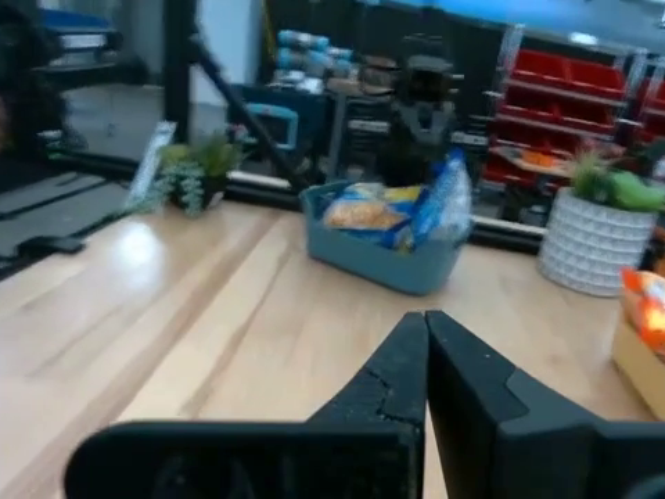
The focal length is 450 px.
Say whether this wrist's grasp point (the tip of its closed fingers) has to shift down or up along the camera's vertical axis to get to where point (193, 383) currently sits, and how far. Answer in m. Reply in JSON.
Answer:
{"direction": "down", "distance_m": 0.078}

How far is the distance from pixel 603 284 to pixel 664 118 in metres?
3.96

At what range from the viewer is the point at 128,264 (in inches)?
19.48

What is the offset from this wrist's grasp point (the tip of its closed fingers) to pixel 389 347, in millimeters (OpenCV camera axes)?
(-11, -1, -25)

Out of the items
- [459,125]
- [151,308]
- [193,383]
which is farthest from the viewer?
[459,125]

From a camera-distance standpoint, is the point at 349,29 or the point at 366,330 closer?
the point at 366,330

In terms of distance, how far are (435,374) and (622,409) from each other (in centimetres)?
38.0

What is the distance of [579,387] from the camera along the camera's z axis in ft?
1.27

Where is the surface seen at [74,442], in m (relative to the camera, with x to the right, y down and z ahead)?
(-0.151, 0.114, 0.278)

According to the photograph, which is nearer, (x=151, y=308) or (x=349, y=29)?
(x=151, y=308)

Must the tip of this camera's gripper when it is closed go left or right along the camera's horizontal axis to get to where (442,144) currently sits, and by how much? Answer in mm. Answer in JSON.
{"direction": "right", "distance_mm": 108}

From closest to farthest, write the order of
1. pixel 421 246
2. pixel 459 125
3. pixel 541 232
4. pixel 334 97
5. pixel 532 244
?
pixel 421 246 < pixel 459 125 < pixel 532 244 < pixel 541 232 < pixel 334 97

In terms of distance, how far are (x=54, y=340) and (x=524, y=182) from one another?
3274 mm

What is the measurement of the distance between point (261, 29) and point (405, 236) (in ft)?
12.97

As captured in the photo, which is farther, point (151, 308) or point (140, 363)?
point (151, 308)

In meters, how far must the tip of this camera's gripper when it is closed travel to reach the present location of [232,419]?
0.24

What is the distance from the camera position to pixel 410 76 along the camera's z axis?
1.721 feet

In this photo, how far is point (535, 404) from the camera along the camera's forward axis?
5.9 cm

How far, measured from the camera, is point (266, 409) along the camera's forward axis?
320 mm

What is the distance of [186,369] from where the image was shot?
0.35 m

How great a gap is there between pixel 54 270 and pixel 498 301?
0.48 meters

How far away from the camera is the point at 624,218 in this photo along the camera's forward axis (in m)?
0.54

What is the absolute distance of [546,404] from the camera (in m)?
0.06

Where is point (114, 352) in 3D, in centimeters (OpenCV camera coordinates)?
(-16.5, 7.9, 35.8)

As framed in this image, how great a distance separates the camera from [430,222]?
47.7 cm

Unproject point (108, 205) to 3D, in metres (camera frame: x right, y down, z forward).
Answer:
(-0.302, -0.059, 0.642)

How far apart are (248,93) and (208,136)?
82.82 inches
